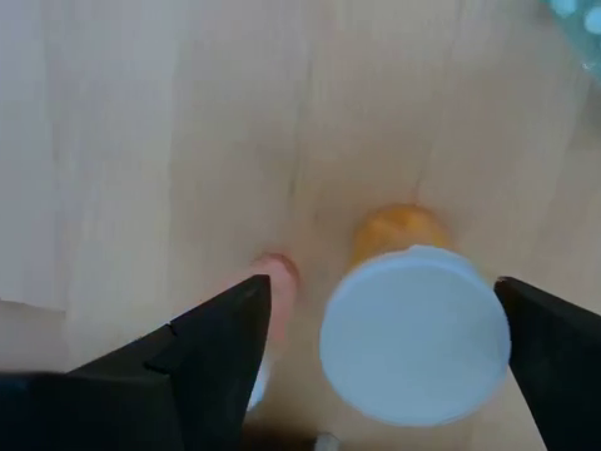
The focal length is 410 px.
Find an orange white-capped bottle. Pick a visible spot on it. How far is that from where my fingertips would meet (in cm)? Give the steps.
Where the fingertips would meet: pixel (382, 300), depth: about 11.0 cm
Orange white-capped bottle: pixel (411, 331), depth: about 9.5 cm
Forward = object depth - fingertip depth = 9.5 - 11.0 = -1.5 cm
Right of the fingertips: about 0.5 cm
Down from the fingertips: about 0.5 cm
Straight-line distance = sqrt(forward^2 + right^2 + down^2) = sqrt((-1.5)^2 + 0.5^2 + 0.5^2) = 1.7 cm
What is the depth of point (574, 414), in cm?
7.5
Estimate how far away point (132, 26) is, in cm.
14.2
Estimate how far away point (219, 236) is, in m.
0.16
